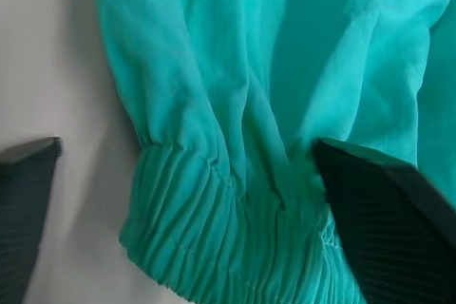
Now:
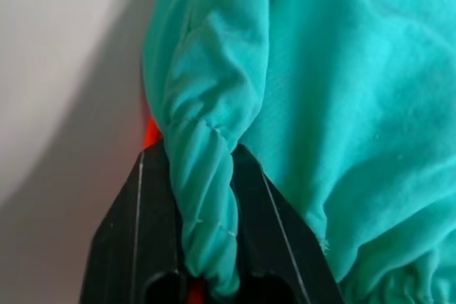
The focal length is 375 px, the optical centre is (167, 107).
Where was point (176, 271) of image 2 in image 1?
on the gripper
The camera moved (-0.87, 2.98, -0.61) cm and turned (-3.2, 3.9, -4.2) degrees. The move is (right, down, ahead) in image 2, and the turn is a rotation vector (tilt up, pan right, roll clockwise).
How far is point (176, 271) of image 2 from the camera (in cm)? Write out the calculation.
Match in image 1: it moves with the camera, so can't triangulate
Estimated depth ≈ 5.4 cm
